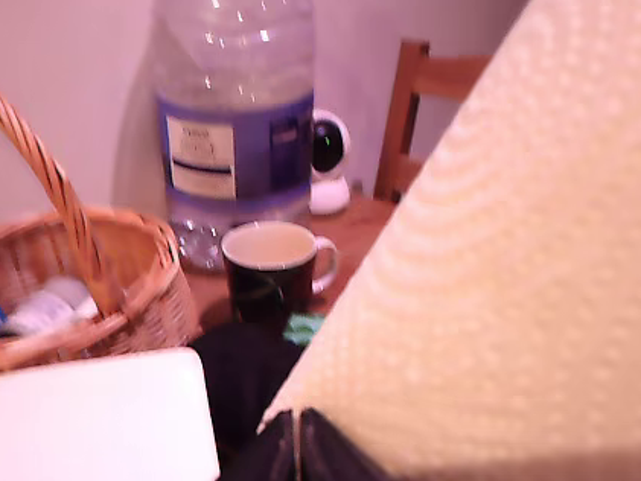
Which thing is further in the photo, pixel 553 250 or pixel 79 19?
pixel 79 19

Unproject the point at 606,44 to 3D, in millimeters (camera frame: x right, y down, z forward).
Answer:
(42, -28, 106)

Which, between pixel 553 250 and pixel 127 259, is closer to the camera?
pixel 553 250

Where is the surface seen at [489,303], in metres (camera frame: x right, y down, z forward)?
(0.028, 0.010, 0.115)

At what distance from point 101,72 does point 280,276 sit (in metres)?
0.267

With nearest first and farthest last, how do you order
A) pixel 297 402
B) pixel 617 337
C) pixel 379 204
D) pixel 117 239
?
pixel 617 337 < pixel 297 402 < pixel 117 239 < pixel 379 204

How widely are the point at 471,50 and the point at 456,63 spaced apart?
0.824ft

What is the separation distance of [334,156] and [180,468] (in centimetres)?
49.4

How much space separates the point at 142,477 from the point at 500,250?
290 millimetres

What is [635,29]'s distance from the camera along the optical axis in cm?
10.4

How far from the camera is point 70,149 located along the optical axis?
64.5 cm

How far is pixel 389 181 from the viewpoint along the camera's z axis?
3.061 feet

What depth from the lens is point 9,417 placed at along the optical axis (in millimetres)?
361

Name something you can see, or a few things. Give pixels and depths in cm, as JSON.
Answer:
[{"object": "roll", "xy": [568, 259], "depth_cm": 10.9}]

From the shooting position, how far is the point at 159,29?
62.2cm

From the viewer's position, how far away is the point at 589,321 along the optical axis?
0.354ft

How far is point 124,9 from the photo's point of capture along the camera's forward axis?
0.640m

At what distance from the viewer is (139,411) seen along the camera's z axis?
1.219 feet
